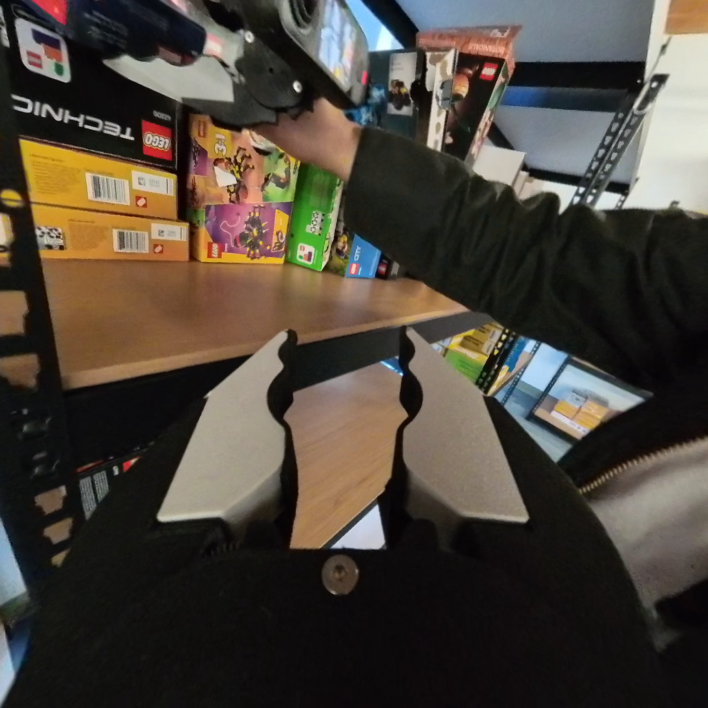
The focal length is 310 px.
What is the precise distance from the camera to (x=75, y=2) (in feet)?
0.645

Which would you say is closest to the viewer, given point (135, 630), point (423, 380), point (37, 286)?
point (135, 630)

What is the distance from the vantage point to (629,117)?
2.715 feet

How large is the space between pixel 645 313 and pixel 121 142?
20.17 inches

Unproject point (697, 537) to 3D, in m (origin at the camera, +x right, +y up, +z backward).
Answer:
(0.200, -0.107, -0.182)

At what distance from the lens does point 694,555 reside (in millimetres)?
181

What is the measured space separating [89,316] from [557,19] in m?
1.119

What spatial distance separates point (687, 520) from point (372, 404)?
98.2 centimetres

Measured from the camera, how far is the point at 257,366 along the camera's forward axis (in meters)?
0.107

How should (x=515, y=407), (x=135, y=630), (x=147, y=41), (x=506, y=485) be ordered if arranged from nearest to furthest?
(x=135, y=630)
(x=506, y=485)
(x=147, y=41)
(x=515, y=407)

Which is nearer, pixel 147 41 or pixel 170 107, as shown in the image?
pixel 147 41

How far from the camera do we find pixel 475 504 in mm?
64

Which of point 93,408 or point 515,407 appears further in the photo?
point 515,407

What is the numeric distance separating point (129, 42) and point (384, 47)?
950 mm

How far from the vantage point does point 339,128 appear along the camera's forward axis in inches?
11.49

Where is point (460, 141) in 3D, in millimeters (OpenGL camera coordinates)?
(212, 426, -634)

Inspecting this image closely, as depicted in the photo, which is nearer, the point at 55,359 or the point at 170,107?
the point at 55,359

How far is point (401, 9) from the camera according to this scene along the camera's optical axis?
85.8 cm

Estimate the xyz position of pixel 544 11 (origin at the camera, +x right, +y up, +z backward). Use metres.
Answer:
(0.431, 0.773, -0.722)

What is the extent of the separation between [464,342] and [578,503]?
1635mm

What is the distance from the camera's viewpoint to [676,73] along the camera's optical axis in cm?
232.0

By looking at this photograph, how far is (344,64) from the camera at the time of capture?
20.4 centimetres

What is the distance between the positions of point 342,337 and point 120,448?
0.684 feet
